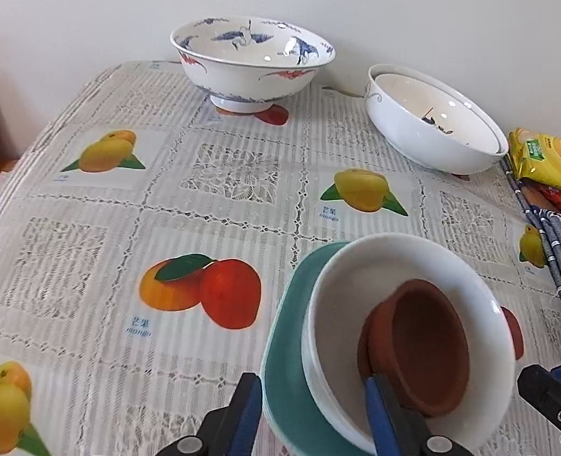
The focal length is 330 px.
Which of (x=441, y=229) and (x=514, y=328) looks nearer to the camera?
(x=514, y=328)

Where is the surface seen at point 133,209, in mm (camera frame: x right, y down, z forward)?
(-116, -19, 245)

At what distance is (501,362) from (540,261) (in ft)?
0.881

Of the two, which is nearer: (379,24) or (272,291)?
(272,291)

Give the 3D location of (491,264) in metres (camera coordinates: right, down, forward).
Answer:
(0.213, 0.028, 0.286)

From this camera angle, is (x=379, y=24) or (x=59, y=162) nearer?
(x=59, y=162)

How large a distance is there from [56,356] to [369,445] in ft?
0.623

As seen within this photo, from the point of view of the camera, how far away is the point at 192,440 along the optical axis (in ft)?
0.227

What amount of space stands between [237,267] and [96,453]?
6.06 inches

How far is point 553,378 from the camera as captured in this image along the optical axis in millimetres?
102

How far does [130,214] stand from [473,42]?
49.8cm

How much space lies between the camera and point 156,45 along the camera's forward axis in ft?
1.340

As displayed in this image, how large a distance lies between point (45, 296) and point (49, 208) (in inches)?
3.34

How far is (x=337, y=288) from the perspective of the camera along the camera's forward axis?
15.3cm

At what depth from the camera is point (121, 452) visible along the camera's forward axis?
5.41 inches

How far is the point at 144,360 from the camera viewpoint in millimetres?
176

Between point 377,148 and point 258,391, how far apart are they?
0.322 m

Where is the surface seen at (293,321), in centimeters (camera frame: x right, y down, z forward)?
(0.6, 4.9, 17.0)

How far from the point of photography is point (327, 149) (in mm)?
340

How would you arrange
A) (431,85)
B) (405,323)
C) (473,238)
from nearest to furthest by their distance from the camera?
(405,323) < (473,238) < (431,85)

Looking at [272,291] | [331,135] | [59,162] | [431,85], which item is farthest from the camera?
[431,85]

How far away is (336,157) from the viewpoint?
333 mm

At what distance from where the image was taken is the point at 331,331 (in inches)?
5.56
